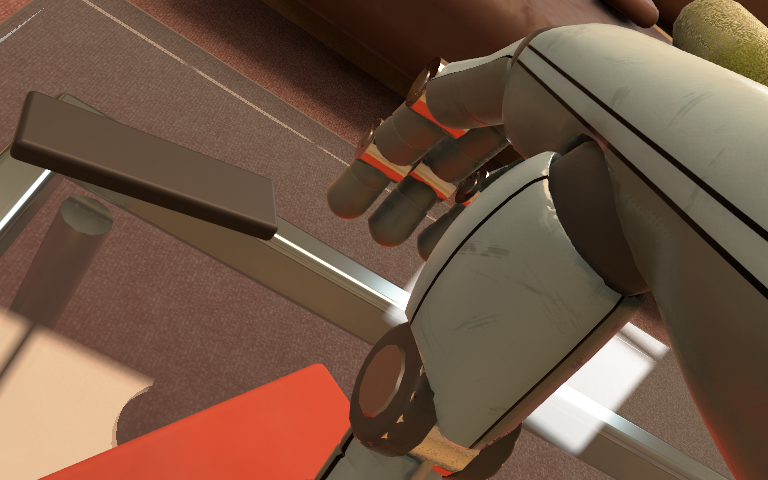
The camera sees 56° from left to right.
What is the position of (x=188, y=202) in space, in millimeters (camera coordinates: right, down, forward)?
(-117, -23, 436)

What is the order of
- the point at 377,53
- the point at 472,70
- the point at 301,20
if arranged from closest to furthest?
the point at 472,70, the point at 377,53, the point at 301,20

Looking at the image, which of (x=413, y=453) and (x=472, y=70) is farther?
(x=472, y=70)

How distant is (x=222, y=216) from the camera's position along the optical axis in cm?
44.8

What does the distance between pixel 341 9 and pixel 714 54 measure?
2.728 ft

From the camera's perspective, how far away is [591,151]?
108mm

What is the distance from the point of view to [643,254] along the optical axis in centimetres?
9.2

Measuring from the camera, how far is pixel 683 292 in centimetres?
7.7

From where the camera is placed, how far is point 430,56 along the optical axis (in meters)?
1.41

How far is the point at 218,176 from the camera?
46.4 cm

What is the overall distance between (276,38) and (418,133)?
151.4cm

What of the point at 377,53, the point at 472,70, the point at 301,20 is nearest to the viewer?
the point at 472,70

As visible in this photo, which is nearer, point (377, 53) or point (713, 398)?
point (713, 398)

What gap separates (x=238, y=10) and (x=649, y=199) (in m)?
1.66

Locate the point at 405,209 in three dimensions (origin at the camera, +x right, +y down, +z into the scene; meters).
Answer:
(0.007, -0.010, 0.245)

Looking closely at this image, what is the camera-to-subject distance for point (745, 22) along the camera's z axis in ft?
5.32

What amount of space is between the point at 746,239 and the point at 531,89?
0.07 m

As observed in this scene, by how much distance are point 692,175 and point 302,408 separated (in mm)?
293

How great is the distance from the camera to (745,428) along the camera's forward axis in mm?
68

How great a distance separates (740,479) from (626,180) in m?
0.04

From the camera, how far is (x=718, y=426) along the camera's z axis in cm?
7.3

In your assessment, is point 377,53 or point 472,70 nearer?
point 472,70

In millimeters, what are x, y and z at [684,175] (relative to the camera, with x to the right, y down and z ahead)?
(35, -8, 85)
